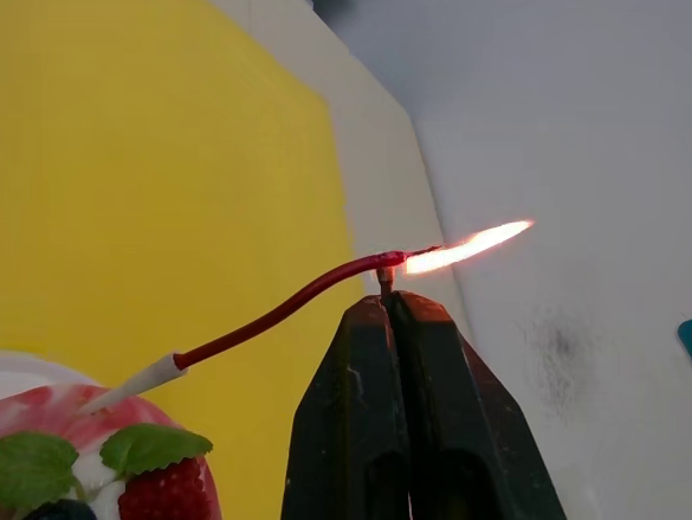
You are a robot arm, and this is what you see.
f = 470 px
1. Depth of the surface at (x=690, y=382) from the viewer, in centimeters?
Around 48.3 cm.
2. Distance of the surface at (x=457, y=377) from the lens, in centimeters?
Maybe 6.7 cm.
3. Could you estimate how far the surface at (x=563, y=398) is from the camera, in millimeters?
Somewhere near 554 mm.
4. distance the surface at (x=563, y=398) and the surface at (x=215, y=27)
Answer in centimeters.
About 54.2 cm apart.
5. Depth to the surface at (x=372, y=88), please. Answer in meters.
The depth is 0.677 m.
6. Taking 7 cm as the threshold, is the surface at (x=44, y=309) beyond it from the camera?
Yes.
